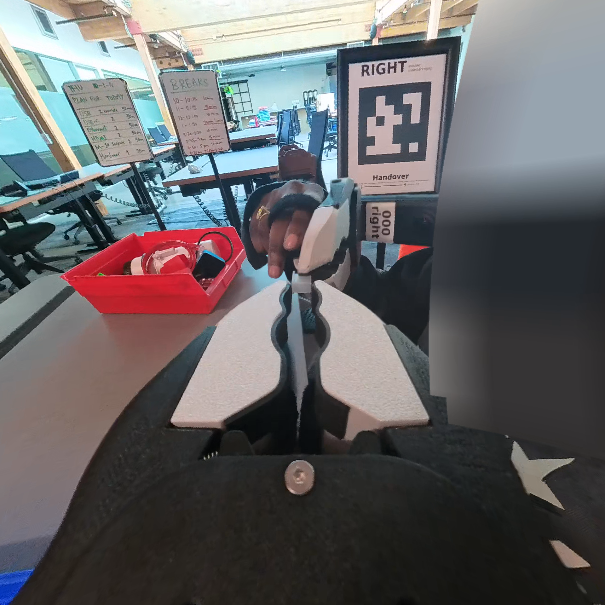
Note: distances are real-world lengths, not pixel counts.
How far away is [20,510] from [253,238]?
0.38 meters

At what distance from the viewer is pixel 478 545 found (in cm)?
4.1

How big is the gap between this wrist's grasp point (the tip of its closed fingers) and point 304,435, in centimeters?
22.4

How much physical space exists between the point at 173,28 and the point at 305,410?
23.241ft

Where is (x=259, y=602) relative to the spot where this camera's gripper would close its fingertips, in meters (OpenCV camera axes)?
(-0.006, 0.053, -0.107)

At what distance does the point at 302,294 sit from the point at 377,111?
1.412ft

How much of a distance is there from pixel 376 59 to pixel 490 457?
725 mm

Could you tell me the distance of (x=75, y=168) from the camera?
11.812 feet

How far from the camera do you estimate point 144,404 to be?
0.07 m

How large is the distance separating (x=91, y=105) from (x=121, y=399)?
1.46 meters

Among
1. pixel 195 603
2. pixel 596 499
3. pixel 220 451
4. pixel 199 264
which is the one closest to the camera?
pixel 195 603

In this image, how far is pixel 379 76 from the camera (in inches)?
21.06

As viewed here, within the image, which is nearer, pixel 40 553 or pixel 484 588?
pixel 484 588

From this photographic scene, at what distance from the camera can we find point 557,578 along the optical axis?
41mm

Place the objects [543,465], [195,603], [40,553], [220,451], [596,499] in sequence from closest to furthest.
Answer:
[195,603]
[220,451]
[596,499]
[543,465]
[40,553]

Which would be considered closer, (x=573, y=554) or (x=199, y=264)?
(x=573, y=554)

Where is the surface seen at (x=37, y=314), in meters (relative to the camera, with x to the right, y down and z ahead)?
(-0.610, 0.029, 0.583)

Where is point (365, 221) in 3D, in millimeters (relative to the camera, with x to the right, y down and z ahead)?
(65, -84, 262)

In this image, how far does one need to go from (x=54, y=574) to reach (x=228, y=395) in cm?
3.9

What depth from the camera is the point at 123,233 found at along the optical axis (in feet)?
10.88

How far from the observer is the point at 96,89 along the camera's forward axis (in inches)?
44.25

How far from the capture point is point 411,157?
1.869 feet

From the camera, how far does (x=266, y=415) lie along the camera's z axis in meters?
0.07

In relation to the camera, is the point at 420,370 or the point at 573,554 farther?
the point at 573,554

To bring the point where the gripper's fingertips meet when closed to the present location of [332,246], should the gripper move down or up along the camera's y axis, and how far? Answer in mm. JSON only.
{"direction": "up", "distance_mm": 25}

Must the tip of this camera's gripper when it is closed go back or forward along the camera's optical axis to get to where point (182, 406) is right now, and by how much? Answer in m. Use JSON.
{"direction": "back", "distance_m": 0.077}

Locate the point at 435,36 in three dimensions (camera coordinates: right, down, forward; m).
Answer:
(2.499, -5.025, 4.787)
